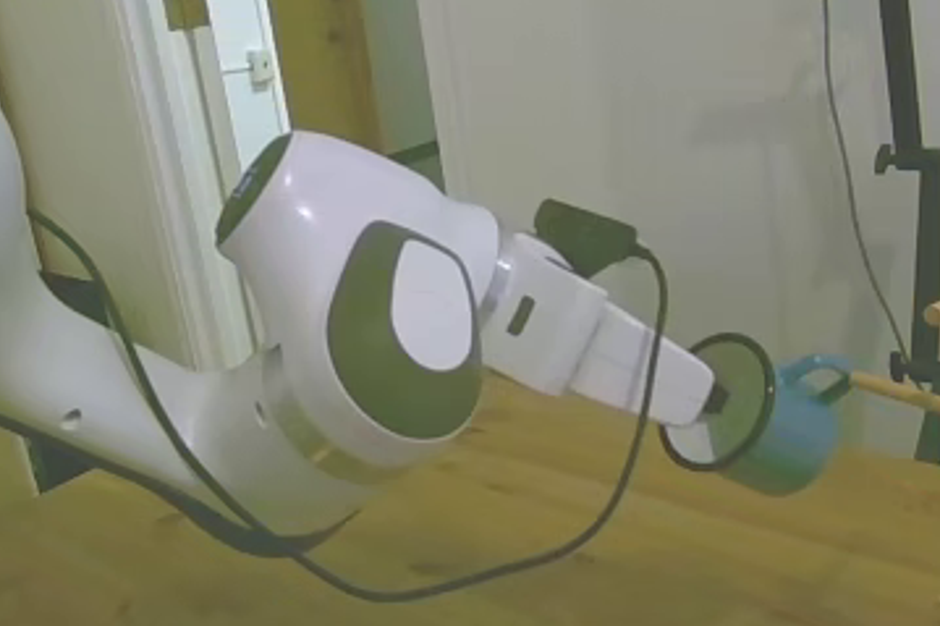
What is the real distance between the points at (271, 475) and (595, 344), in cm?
17.5
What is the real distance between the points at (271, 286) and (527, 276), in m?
0.139
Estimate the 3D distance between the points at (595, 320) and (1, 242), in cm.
27.9
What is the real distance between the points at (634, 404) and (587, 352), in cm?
3.7
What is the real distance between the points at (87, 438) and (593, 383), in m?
0.246
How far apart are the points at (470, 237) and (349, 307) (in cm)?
11.0
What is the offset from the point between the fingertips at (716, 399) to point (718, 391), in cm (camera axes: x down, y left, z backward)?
-0.7, 0.0, 1.1
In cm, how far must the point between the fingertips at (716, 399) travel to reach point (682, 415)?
14.9
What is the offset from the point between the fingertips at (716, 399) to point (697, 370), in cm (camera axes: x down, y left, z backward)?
-3.9, 3.8, 14.2
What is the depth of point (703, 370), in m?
0.552
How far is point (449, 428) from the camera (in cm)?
46.8
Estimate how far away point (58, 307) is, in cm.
48.4
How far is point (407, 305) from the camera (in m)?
0.468
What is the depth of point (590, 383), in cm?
53.5
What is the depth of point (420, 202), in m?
0.534
